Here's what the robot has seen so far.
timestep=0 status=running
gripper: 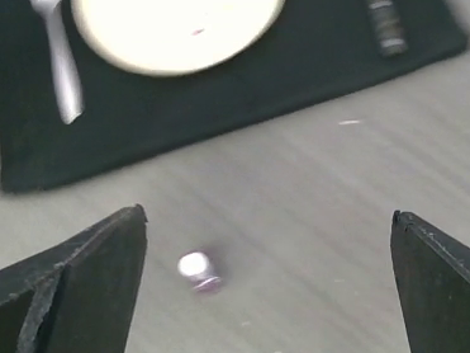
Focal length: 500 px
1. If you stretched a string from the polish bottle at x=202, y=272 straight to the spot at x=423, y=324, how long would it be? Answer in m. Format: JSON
{"answer_m": 0.268}
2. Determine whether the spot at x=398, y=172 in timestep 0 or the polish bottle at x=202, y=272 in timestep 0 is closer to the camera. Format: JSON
{"answer": "polish bottle at x=202, y=272 in timestep 0"}
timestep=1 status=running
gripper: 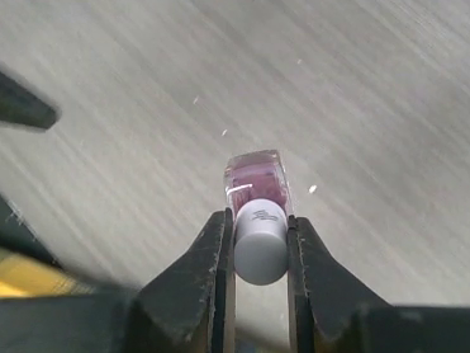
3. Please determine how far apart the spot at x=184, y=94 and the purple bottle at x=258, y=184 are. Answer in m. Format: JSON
{"answer_m": 0.245}
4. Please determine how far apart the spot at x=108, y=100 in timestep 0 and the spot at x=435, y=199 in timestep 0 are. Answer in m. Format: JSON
{"answer_m": 0.315}
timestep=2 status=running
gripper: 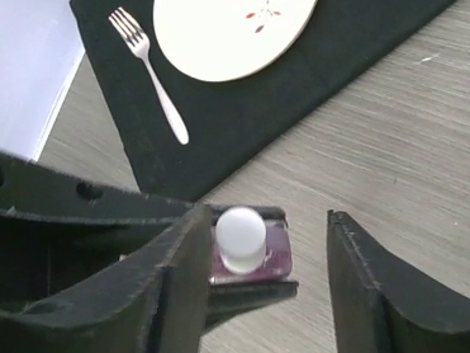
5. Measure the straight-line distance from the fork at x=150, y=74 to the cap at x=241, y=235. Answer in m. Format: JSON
{"answer_m": 0.458}
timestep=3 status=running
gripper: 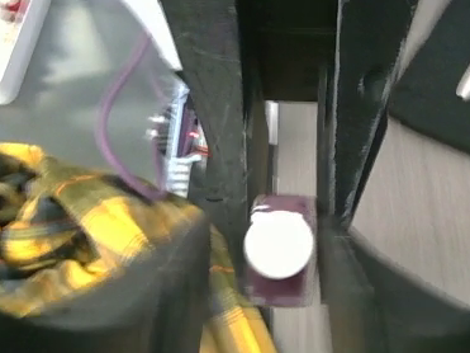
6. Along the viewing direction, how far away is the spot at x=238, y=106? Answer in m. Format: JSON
{"answer_m": 0.144}
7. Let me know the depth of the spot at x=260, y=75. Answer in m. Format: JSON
{"answer_m": 0.177}
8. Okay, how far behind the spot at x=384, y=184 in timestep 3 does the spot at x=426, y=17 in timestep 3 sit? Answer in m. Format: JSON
{"answer_m": 0.082}
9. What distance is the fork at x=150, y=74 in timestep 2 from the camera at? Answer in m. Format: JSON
{"answer_m": 0.580}
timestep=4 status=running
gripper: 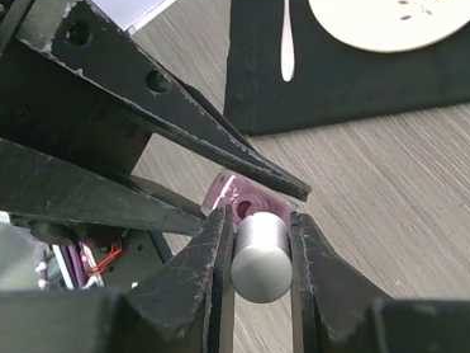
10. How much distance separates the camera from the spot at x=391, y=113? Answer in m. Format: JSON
{"answer_m": 0.487}
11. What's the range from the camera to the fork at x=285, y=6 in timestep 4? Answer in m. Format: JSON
{"answer_m": 0.584}
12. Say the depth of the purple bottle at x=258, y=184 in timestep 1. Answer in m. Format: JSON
{"answer_m": 0.159}
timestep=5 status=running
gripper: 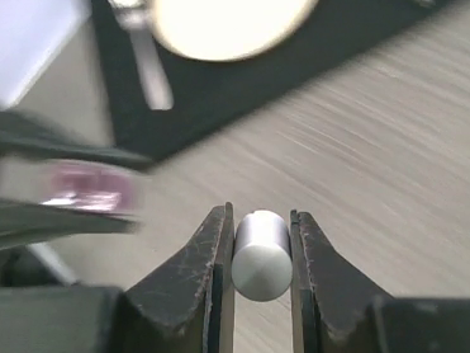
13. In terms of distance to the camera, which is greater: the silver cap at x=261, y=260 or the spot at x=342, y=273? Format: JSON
{"answer": "silver cap at x=261, y=260"}
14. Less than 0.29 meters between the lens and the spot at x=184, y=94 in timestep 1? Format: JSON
{"answer": false}
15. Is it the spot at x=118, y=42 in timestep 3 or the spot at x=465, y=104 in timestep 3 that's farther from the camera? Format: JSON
{"answer": "spot at x=118, y=42 in timestep 3"}
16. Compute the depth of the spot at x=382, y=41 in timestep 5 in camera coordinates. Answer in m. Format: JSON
{"answer_m": 0.503}
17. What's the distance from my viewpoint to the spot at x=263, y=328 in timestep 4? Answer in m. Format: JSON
{"answer_m": 0.469}
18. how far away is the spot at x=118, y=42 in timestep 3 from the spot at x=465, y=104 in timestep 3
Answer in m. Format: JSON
{"answer_m": 0.459}
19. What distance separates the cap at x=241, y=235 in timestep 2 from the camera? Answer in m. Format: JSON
{"answer_m": 0.154}
